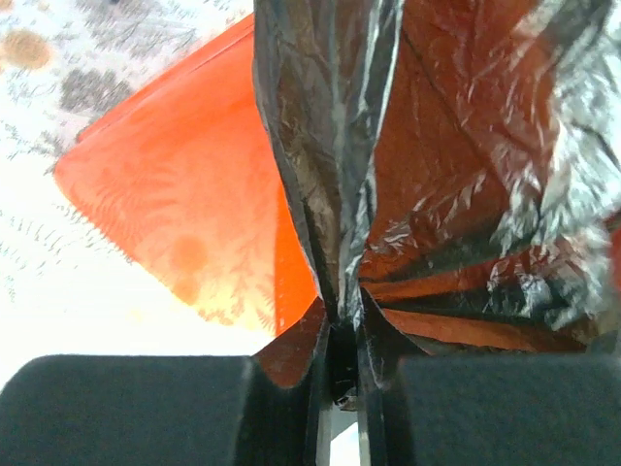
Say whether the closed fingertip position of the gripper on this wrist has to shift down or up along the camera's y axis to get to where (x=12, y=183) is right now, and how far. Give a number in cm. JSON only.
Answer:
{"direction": "up", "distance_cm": 5.8}

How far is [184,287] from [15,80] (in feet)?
0.731

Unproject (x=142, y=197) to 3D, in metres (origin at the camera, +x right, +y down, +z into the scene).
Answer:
(-0.156, -0.033, 0.405)

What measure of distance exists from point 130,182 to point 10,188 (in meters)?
0.085

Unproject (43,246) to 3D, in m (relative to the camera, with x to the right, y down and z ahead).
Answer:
(-0.214, 0.011, 0.356)

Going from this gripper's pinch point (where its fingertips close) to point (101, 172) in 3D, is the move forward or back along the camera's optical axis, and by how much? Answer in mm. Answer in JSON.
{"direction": "forward", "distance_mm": 213}

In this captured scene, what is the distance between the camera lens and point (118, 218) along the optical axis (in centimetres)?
39.6

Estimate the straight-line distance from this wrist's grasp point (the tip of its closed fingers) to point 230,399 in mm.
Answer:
109

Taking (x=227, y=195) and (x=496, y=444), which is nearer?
(x=496, y=444)

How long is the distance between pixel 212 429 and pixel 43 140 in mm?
394

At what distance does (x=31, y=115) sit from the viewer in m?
0.356

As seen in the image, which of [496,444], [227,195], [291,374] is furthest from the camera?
[227,195]

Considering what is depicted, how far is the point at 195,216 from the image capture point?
451 mm

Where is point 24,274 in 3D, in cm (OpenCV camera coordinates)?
(-22.1, 3.2, 34.6)

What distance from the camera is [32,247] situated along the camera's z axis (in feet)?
1.148

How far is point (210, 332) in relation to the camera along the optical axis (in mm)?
458

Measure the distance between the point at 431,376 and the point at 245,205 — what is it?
1.521 feet

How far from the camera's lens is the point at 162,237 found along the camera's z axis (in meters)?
0.426

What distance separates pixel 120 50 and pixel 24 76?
8.6cm

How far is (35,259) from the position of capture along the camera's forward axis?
1.151ft

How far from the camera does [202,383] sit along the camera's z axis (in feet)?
0.123

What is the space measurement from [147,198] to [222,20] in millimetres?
234

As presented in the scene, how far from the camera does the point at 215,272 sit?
18.41 inches

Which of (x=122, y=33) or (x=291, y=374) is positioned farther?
(x=122, y=33)

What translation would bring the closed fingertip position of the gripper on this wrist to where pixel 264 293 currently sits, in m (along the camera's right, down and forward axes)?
(-0.068, 0.053, 0.366)

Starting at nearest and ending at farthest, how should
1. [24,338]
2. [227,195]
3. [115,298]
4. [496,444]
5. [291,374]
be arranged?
[496,444]
[291,374]
[24,338]
[115,298]
[227,195]
